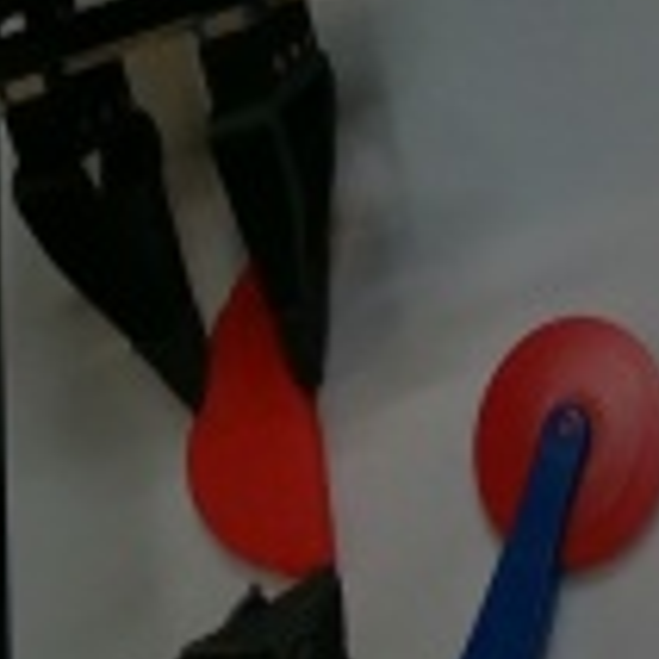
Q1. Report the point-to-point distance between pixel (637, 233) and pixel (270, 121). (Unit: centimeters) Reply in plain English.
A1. Estimated: 11.3 centimetres.

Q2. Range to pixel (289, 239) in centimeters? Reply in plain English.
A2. About 30.6 centimetres from the camera.

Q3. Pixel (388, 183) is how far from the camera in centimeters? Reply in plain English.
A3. Depth: 34.4 centimetres.

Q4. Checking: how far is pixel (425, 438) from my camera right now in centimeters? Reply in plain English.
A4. About 30.5 centimetres.

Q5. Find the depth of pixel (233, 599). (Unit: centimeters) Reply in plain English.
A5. I'd estimate 31.6 centimetres.

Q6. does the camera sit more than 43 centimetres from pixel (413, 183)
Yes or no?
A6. no

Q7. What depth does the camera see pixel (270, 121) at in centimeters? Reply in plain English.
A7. 29.1 centimetres from the camera.

